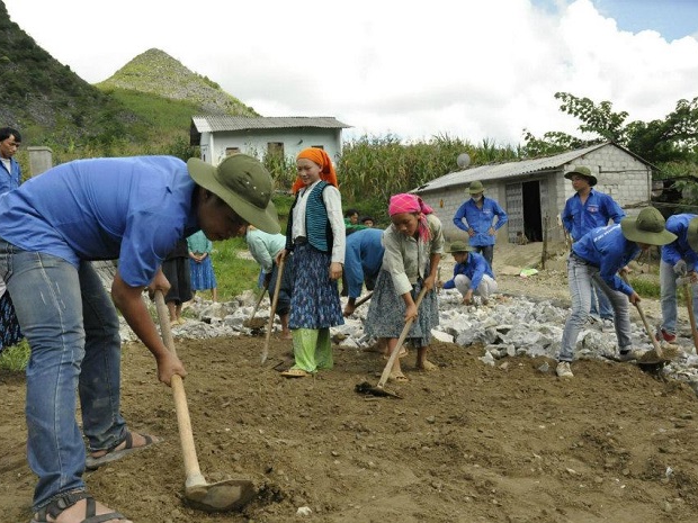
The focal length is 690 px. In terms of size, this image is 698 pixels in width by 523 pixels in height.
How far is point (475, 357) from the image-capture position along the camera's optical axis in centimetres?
588

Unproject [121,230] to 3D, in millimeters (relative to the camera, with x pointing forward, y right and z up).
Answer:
(2526, -838, 116)

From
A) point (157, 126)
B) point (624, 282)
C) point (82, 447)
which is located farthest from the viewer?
point (157, 126)

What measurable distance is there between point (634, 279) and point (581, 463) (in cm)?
933

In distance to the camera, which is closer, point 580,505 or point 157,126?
point 580,505

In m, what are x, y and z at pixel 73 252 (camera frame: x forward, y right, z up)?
(2.60, -1.04, 0.03)

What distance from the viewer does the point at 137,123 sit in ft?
139

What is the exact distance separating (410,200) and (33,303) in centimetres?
298

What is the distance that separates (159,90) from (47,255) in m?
63.0

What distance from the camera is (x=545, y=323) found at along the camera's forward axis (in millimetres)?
7418

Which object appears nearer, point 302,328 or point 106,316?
point 106,316

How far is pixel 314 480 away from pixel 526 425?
63.5 inches

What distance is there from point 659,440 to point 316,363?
2484mm

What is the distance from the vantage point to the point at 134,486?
271 cm

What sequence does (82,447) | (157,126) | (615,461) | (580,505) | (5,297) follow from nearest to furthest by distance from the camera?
(82,447) < (580,505) < (615,461) < (5,297) < (157,126)

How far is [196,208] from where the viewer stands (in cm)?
254

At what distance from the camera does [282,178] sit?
2537cm

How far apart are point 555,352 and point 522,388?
3.21 ft

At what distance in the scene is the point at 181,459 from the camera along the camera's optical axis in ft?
9.70

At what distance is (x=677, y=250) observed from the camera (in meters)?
6.32

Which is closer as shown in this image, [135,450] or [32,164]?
[135,450]

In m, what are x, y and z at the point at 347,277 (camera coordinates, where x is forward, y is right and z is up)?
(6.64, -0.02, -0.15)

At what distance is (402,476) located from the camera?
3.12 metres
